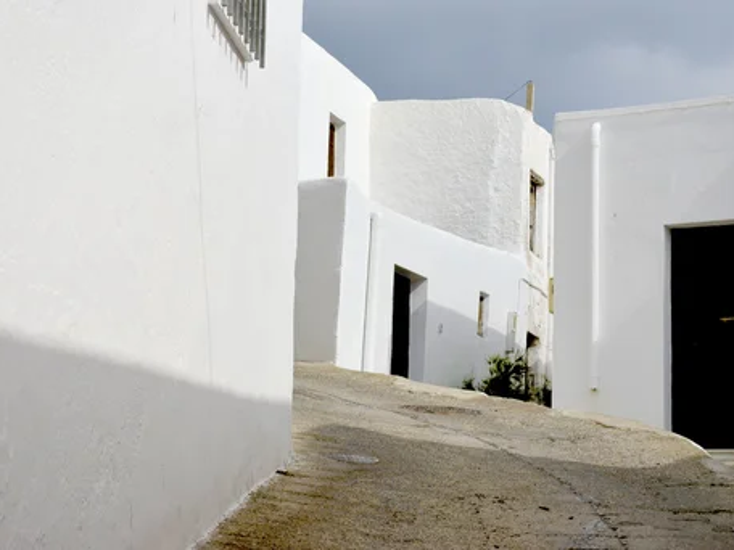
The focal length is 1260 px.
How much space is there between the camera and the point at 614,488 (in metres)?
8.35

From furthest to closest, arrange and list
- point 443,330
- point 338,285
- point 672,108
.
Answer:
point 443,330 > point 338,285 > point 672,108

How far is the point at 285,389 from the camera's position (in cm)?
811

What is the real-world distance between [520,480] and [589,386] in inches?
222

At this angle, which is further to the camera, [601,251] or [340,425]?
[601,251]

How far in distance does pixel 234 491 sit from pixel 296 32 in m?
3.27

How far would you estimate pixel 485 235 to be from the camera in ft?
79.9

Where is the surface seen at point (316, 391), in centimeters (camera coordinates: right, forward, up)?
(-53, 1328, -123)

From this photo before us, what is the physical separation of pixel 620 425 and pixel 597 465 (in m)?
2.86

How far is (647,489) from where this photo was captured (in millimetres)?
8381

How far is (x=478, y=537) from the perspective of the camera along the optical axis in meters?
6.47

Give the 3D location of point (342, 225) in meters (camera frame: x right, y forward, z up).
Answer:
(-0.35, 17.64, 0.69)

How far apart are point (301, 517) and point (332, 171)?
1643 centimetres

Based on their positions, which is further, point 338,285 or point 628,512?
point 338,285

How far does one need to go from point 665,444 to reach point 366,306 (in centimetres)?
779

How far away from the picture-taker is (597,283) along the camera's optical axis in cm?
1401

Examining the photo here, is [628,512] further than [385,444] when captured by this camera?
No

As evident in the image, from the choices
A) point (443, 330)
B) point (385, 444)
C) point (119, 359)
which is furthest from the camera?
point (443, 330)

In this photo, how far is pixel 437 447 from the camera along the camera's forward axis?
9.58 metres

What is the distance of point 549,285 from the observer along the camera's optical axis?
26.4 m

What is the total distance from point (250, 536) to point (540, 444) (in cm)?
510

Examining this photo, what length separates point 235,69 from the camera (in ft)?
21.5

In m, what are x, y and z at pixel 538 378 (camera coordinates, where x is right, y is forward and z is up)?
(3.37, 24.85, -2.04)
